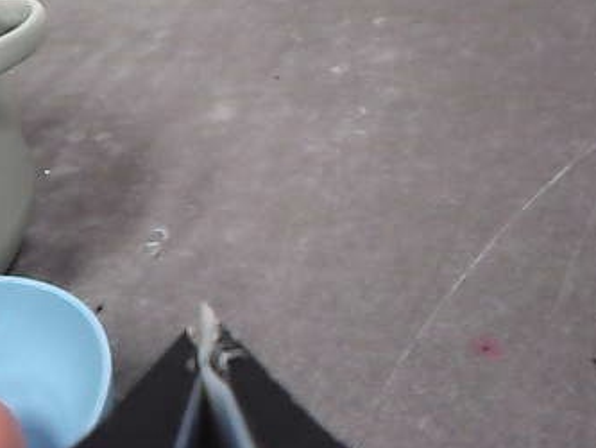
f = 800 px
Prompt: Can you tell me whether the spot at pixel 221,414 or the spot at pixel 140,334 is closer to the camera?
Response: spot at pixel 221,414

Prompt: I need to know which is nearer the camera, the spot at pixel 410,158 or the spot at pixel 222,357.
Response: spot at pixel 222,357

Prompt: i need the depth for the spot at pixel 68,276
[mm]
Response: 366

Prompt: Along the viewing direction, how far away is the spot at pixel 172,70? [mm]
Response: 551

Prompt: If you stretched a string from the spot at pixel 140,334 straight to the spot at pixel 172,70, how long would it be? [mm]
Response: 269

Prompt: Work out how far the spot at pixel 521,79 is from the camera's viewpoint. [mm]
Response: 483

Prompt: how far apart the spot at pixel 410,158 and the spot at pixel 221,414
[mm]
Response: 329

